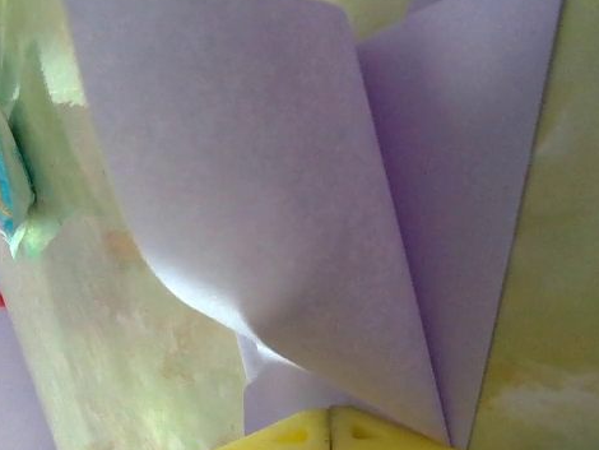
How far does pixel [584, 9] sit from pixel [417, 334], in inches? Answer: About 1.7 inches, straight-line.
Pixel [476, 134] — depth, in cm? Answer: Around 5.6 centimetres.
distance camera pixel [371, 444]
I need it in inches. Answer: It's roughly 2.9 inches from the lens.
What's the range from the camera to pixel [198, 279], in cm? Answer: It's roughly 6.9 centimetres from the lens.
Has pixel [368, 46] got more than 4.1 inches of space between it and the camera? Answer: No
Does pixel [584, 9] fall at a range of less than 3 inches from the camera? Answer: Yes
